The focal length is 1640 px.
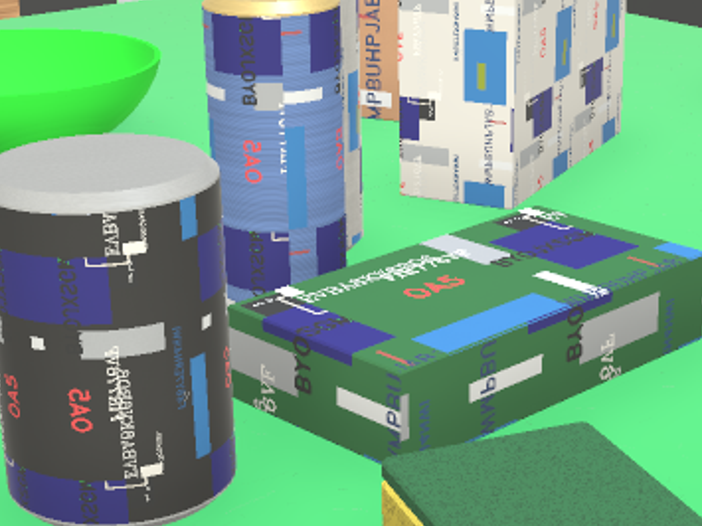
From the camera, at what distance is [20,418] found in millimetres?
504

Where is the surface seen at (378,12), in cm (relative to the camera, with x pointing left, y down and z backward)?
(-1.6, -14.6, -96.6)

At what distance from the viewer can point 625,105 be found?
1011 millimetres

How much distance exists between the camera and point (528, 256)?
63.6cm

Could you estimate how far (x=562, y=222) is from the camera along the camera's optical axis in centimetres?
67.5

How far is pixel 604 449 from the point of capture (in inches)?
19.22

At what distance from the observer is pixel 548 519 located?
0.448 m

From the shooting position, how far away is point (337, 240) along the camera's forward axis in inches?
25.98

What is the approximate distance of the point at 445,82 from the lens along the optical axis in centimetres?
81.0

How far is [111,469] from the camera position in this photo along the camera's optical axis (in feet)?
1.636
